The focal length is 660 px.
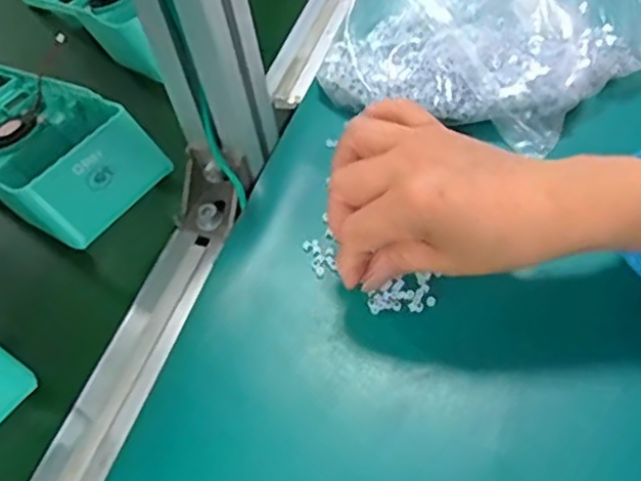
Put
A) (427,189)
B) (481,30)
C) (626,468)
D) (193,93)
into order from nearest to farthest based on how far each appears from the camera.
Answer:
(427,189)
(626,468)
(193,93)
(481,30)

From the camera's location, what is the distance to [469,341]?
1.204 ft

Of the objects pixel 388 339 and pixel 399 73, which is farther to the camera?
pixel 399 73

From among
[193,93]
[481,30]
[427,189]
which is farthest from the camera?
[481,30]

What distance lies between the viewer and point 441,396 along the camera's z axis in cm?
35.2

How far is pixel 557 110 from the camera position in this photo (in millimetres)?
433

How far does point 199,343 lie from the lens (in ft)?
1.27

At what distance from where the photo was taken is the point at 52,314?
1.337ft

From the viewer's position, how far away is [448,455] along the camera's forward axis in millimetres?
339

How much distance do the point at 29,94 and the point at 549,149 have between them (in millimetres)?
361

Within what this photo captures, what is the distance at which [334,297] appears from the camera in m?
0.39

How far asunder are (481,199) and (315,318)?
0.412 ft

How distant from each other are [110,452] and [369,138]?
0.686 ft

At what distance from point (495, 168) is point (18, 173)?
30.5cm

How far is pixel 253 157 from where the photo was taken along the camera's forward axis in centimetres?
41.9

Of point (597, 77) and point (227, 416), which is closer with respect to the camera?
point (227, 416)

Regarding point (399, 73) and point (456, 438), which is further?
point (399, 73)

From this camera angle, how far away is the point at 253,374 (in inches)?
14.66

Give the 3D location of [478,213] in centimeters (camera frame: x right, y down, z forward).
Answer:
(7.5, -1.3, 30.2)

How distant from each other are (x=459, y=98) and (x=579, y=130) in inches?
3.74

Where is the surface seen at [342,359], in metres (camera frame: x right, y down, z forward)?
(0.014, 0.065, 0.366)

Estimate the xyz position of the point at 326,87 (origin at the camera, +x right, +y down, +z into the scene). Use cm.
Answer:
(0.6, -10.8, 46.7)
